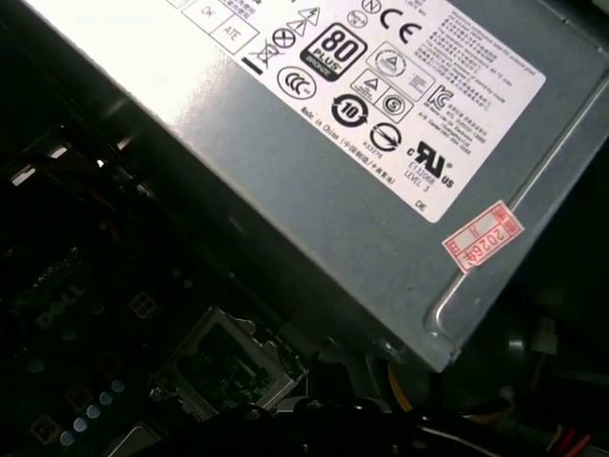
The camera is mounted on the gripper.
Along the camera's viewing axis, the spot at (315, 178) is 66mm out.
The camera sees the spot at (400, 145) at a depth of 69mm.
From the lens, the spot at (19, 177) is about 168mm away.
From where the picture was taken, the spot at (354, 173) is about 67mm away.
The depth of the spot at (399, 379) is 209mm.
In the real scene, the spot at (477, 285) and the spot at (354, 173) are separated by 28mm, point to point.
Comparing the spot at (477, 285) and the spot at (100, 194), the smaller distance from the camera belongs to the spot at (477, 285).
